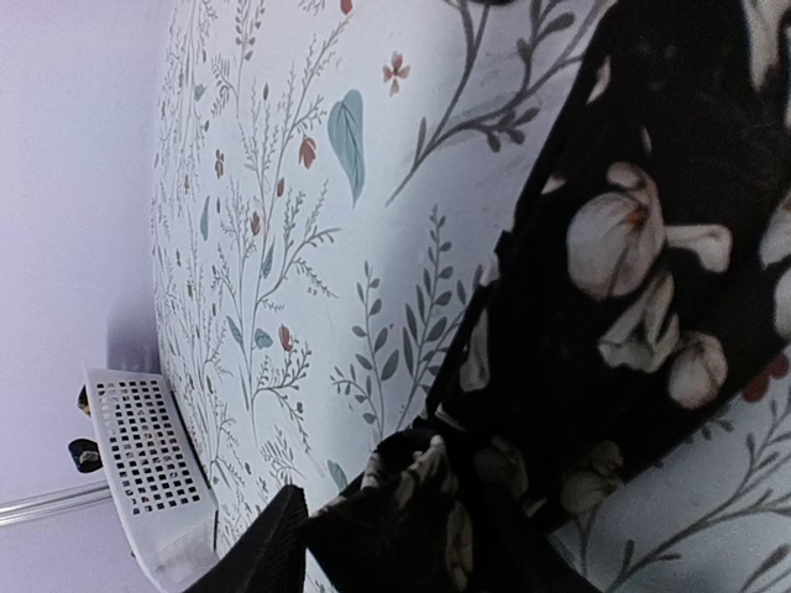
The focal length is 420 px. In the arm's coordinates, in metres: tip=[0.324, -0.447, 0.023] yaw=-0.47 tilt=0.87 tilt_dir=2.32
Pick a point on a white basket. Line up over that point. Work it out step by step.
White basket: at (166, 503)
Spot straight below the gripper: (450, 470)
Error right in the image ≈ -0.318 m
Error up in the image ≈ -0.206 m
Image right, in the arm's axes = (cos(yaw), sin(yaw)) = (cos(-0.47), sin(-0.47)) = (0.892, -0.453)
Image up, in the arm's axes = (-sin(yaw), cos(yaw)) = (0.453, 0.892)
Move = error right × image right + error up × image up = -0.318 × (0.892, -0.453) + (-0.206) × (0.453, 0.892) = (-0.377, -0.040) m
Goal = tip + move = (0.324, -0.447) + (-0.377, -0.040) = (-0.053, -0.487) m
Distance to move = √((-0.377)² + (-0.040)²) = 0.379 m
Lined up before the move (within 0.02 m)? 0.379 ≥ 0.02, so no
